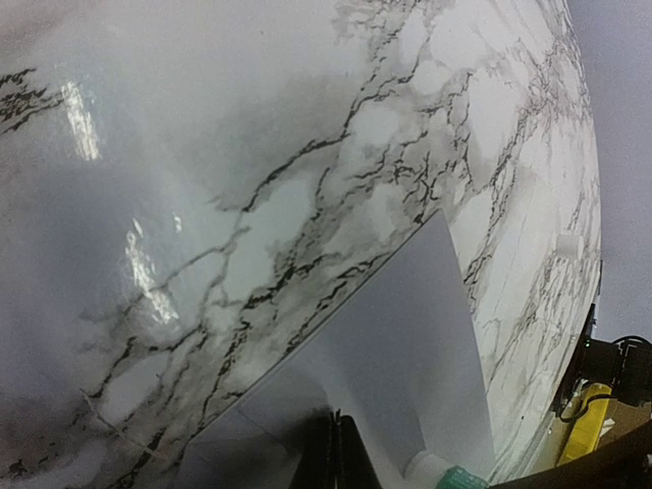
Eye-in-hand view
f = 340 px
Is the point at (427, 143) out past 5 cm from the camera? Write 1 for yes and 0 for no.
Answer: 1
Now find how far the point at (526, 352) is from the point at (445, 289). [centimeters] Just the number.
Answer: 14.2
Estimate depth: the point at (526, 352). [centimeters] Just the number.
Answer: 21.5
